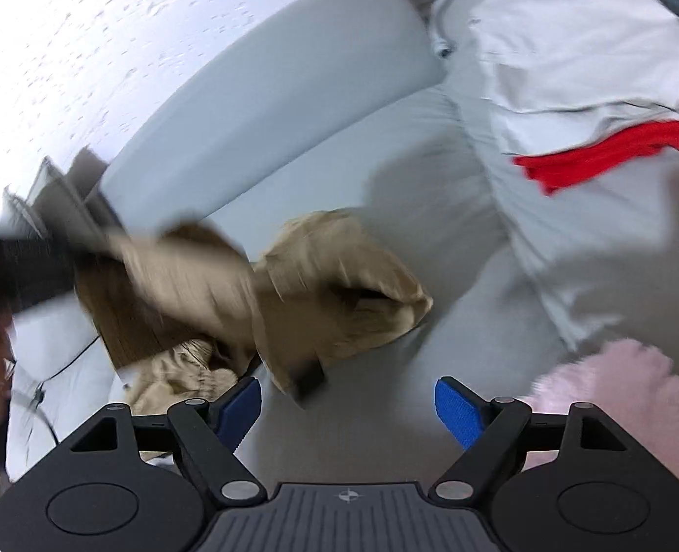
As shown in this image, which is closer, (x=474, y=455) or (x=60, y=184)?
(x=474, y=455)

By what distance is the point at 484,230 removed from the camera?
360 millimetres

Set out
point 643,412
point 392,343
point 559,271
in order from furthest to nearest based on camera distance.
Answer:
point 392,343
point 559,271
point 643,412

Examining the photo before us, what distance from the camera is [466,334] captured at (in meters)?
0.31

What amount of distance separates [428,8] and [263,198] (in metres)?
0.51

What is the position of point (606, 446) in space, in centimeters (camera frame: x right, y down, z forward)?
(6.2, 3.9, 6.2)

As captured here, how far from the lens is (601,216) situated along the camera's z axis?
0.26 meters

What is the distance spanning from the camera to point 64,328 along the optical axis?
82.7cm

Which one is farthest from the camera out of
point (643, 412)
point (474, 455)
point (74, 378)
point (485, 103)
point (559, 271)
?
point (74, 378)

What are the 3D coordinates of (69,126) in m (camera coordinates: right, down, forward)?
(-0.757, -0.425, 0.761)

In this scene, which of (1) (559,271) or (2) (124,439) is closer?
(2) (124,439)

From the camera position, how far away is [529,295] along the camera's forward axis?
294mm

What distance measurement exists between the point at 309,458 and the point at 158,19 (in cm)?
88.1

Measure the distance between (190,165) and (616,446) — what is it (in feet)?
2.82

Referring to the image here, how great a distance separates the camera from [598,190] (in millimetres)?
264

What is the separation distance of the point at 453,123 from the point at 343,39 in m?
0.28

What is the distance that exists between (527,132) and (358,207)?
257 mm

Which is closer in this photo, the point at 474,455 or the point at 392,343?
the point at 474,455

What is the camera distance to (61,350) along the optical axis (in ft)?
2.95

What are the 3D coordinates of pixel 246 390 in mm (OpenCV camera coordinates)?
(-30, 36, 112)

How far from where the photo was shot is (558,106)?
247 mm

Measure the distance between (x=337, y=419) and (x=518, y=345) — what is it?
0.18m

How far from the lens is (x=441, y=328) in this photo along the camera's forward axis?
324mm
